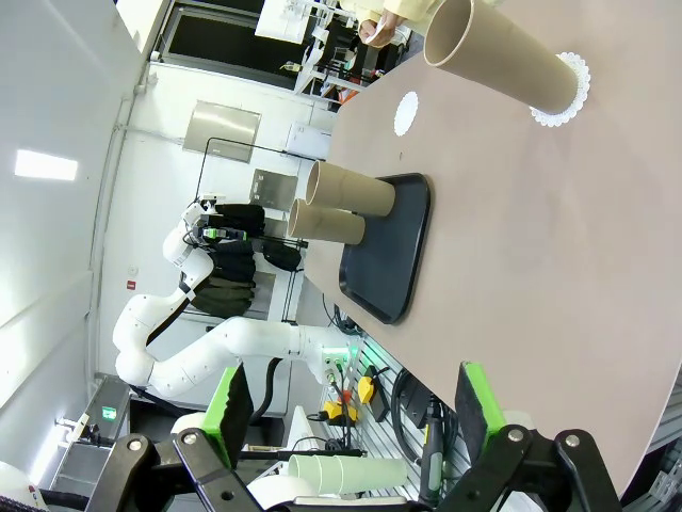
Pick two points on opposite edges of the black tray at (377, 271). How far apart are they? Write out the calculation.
Actual size ≈ 26.5 cm
Edge pixels: (367, 311), (401, 175)
Apparent size = sqrt((401 - 367)^2 + (311 - 175)^2) = 140 px
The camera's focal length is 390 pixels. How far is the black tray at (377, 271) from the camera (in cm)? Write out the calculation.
Depth = focal length * actual size / apparent size = 390 * 26.5 / 140 = 73.8 cm
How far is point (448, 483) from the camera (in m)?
0.628
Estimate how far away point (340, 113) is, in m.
1.208
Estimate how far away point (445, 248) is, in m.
0.544
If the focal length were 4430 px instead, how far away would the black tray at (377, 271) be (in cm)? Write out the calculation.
Depth = focal length * actual size / apparent size = 4430 * 26.5 / 140 = 838.5 cm
